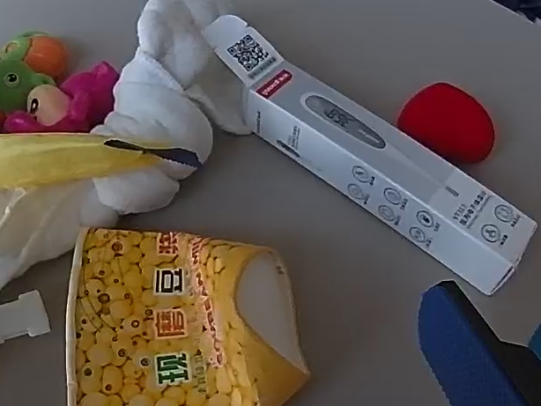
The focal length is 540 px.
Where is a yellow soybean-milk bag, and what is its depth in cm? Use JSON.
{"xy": [183, 338], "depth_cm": 18.6}
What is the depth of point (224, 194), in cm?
24.6
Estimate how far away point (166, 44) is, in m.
0.239
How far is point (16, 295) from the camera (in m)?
0.217
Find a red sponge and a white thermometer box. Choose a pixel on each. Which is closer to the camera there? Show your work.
Red sponge: pixel (442, 115), depth ≈ 23.7 cm
White thermometer box: pixel (438, 207), depth ≈ 19.7 cm
Depths: 19.7 < 23.7
Closer to the camera: white thermometer box
